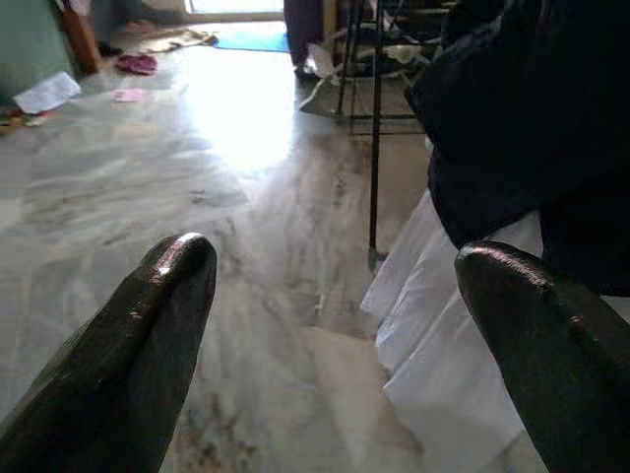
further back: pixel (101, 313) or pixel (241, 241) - pixel (241, 241)
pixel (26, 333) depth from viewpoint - 91 cm
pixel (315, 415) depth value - 80 cm
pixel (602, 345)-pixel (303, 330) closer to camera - pixel (602, 345)
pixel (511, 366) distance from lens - 8 cm
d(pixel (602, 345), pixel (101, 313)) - 8 cm
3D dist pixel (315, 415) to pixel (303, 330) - 19 cm
